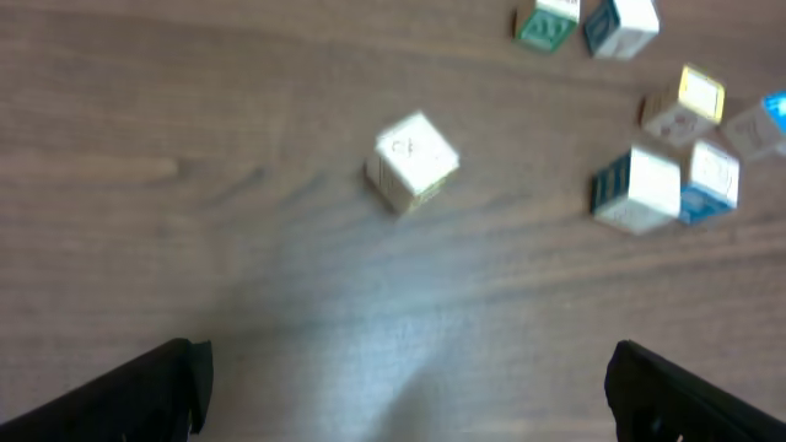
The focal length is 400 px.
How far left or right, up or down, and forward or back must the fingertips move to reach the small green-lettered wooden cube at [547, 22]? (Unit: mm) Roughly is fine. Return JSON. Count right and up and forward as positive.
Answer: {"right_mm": 97, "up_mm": 75, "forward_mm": 212}
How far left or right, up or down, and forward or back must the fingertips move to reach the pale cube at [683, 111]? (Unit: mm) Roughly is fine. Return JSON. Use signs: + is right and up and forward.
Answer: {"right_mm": 178, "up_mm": 27, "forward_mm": 178}
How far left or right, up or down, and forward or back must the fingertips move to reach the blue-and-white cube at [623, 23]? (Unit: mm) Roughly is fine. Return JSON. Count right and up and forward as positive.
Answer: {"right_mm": 148, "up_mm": 75, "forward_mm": 215}
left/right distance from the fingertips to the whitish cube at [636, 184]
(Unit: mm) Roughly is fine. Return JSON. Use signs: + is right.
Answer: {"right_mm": 128}
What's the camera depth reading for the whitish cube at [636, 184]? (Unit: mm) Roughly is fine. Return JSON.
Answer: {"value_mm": 209}
